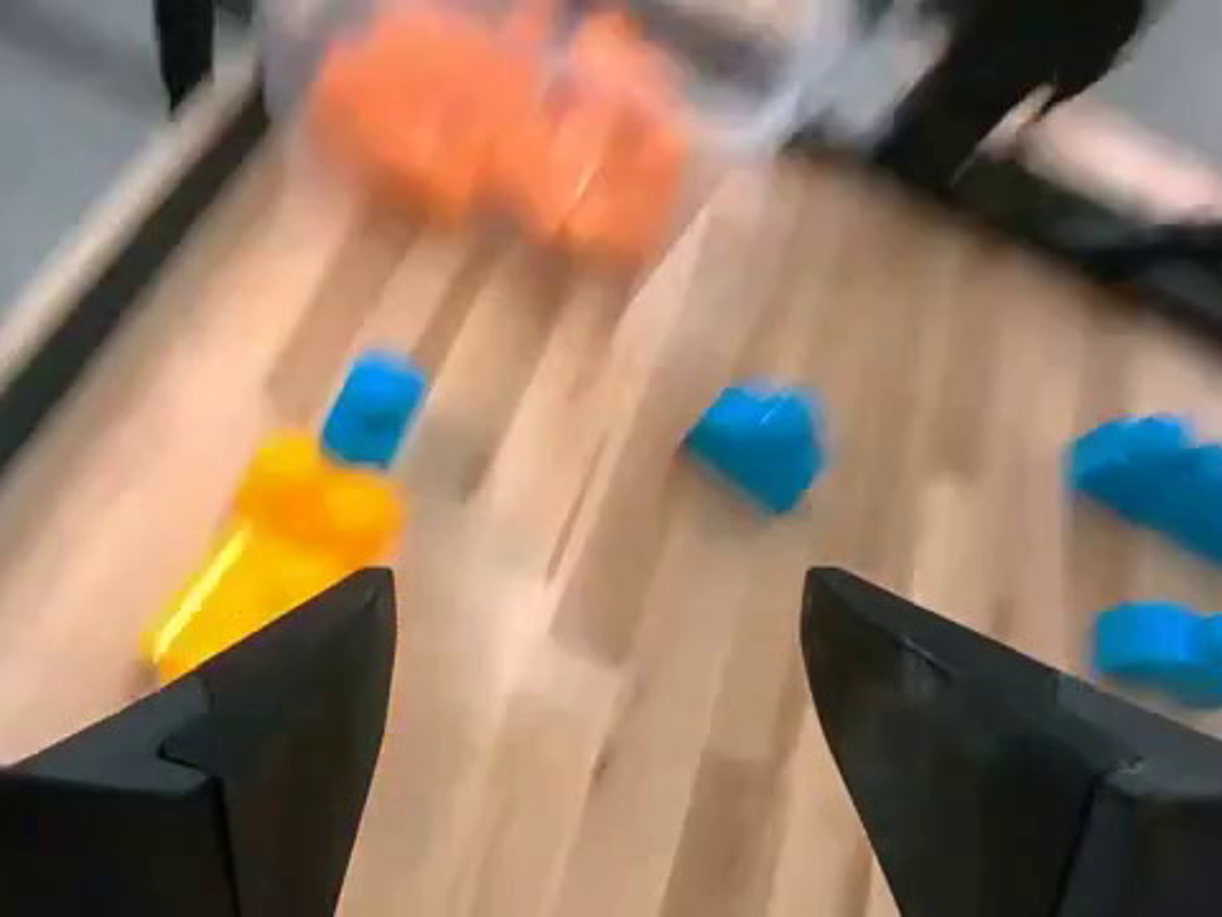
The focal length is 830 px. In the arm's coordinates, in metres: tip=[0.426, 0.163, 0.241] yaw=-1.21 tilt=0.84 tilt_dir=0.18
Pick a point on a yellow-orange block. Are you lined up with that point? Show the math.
Yellow-orange block: pixel (263, 551)
Going straight down, the gripper lands at: (438, 795)
Gap right in the image ≈ -0.074 m
Gap up in the image ≈ 0.080 m
Image right, in the arm's axes = (cos(yaw), sin(yaw)) = (cos(-1.21), sin(-1.21)) = (0.353, -0.936)
Image up, in the arm's axes = (-sin(yaw), cos(yaw)) = (0.936, 0.353)
Move = gap right · image right + gap up · image up = -0.074 · (0.353, -0.936) + 0.080 · (0.936, 0.353) = (0.049, 0.098) m
Target = tip + move = (0.426, 0.163) + (0.049, 0.098) = (0.475, 0.261) m
Distance to move = √(0.049² + 0.098²) = 0.110 m
Lined up (within 0.02 m)? 0.110 ≥ 0.02, so no
